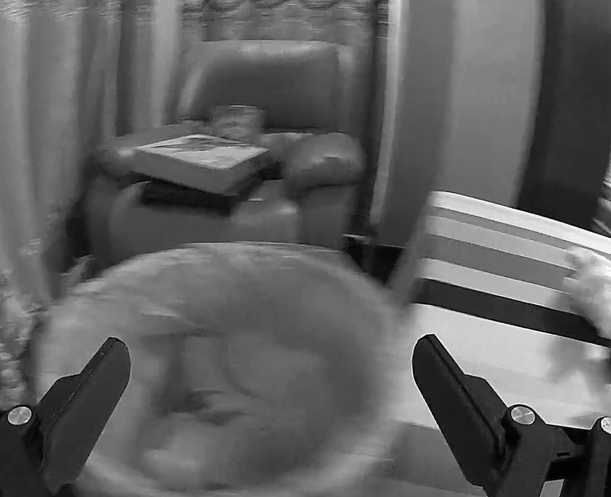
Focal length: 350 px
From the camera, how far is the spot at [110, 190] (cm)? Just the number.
101.0
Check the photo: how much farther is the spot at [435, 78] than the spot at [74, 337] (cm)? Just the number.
115.8
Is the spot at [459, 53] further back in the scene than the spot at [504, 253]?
Yes.
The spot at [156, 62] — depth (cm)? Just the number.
132.1
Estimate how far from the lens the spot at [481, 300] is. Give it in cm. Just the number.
32.1
